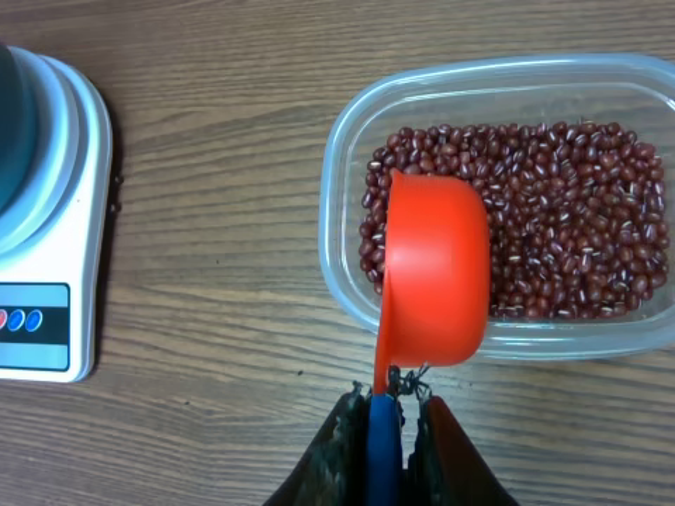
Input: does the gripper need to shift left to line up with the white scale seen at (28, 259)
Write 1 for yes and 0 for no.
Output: 1
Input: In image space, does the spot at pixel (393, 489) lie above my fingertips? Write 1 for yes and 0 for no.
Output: 0
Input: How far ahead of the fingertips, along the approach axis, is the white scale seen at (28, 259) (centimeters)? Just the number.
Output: 18.9
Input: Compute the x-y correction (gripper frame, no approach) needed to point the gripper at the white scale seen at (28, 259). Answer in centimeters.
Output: 24.1 left, 5.5 down
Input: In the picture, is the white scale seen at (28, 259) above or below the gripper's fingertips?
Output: above
